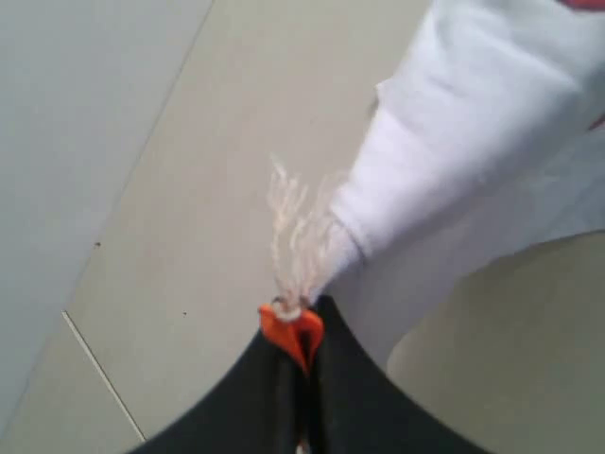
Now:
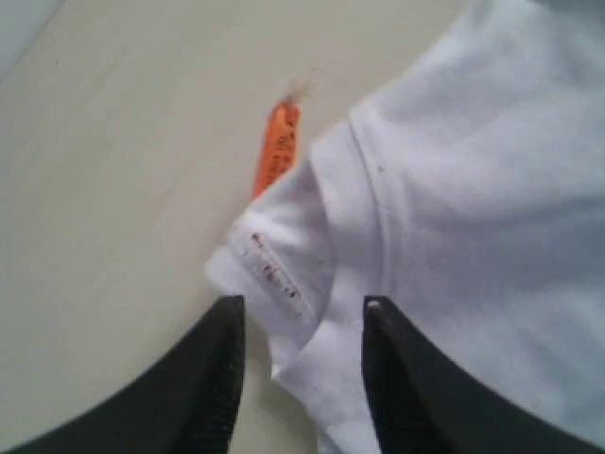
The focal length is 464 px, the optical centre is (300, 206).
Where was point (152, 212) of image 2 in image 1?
[255, 205]
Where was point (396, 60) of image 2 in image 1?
[347, 109]
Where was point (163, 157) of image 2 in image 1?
[252, 178]
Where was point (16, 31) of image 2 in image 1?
[146, 132]
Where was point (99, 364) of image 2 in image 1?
[252, 278]
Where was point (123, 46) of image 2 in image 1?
[212, 128]
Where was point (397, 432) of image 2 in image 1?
on the gripper
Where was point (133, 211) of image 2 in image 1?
[245, 207]
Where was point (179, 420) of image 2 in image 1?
on the gripper
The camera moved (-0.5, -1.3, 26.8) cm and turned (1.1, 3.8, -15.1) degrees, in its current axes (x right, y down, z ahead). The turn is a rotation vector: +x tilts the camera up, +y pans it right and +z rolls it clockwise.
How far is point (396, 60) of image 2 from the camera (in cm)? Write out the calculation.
Same point in image 1: (347, 109)
Lens distortion: small
Corrected for the turn = (347, 109) rotated by (-1.1, -3.8, 15.1) degrees = (339, 130)
Parallax in y = 130 - 60 = 70 px
Pixels from centre = 130 - 206 = -76 px
Depth = (focal length * move down - pixels from centre * move ahead) / parallax = (464 * (-1.3) - (-76) * 26.8) / 70 = (-603.2 - (-2036.8)) / 70 = 1433.6 / 70 = 20.5 cm
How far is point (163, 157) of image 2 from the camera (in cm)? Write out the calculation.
Same point in image 1: (252, 178)
Lens distortion: small
Corrected for the turn = (252, 178) rotated by (-1.1, -3.8, 15.1) degrees = (229, 171)
Parallax in x = 229 - 163 = 66 px
Pixels from centre = 229 - 300 = -71 px
Depth = (focal length * move right - pixels from centre * move ahead) / parallax = (464 * (-0.5) - (-71) * 26.8) / 66 = (-232 - (-1902.8)) / 66 = 1670.8 / 66 = 25.3 cm
